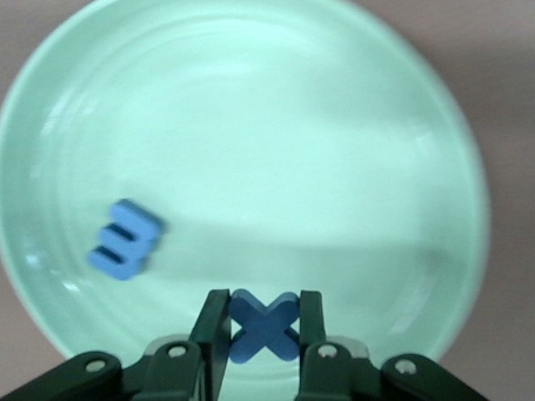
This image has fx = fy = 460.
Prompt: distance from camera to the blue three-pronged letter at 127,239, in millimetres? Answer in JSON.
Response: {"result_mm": 205}

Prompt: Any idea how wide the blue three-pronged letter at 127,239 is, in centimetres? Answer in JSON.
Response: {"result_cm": 2.4}

